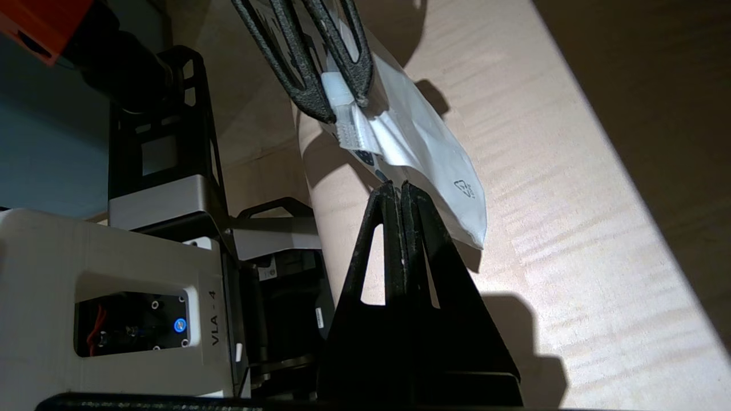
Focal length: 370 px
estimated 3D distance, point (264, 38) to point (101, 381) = 0.285m.
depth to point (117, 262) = 0.301m.
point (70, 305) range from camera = 0.252m.
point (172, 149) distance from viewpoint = 0.500m.
